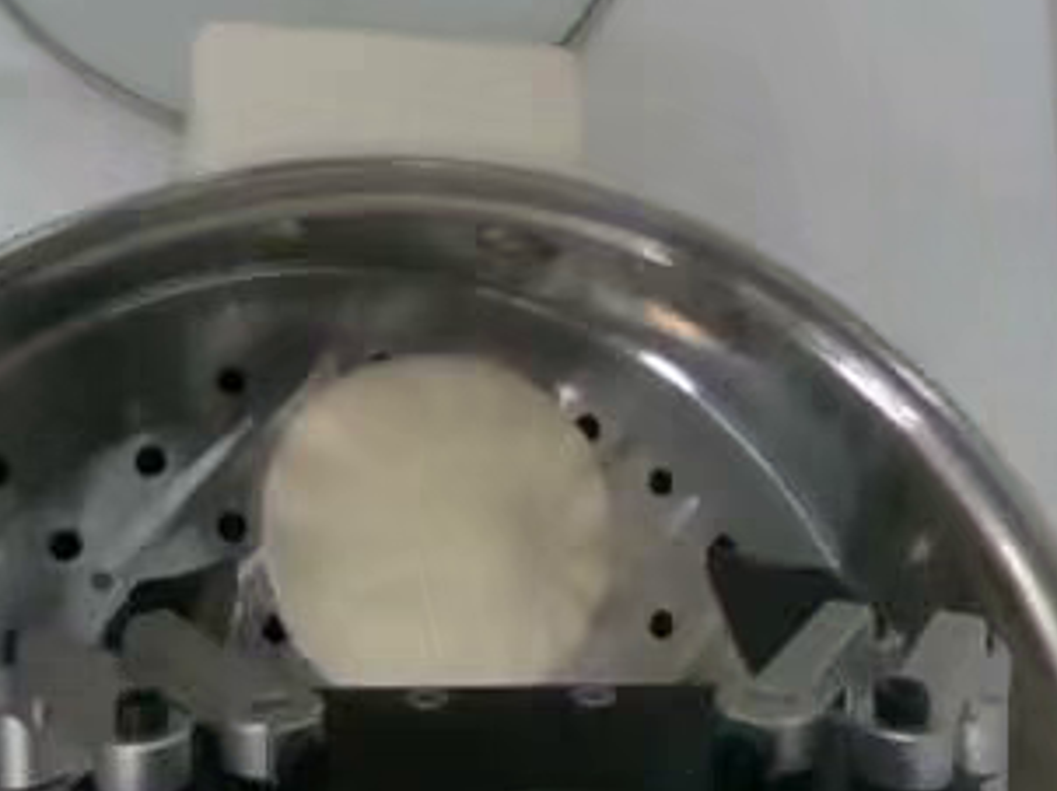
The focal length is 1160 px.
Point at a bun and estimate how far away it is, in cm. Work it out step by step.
Pixel: (435, 516)
Opposite edges: (260, 519), (614, 519)
Size in the image = 614 - 260 = 354 px
Physical size: about 6.9 cm
Distance from the camera = focal length * physical size / size in the image = 1160 * 6.9 / 354 = 22.6 cm
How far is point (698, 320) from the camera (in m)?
0.227
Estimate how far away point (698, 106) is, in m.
0.438
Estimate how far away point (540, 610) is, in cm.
22.2
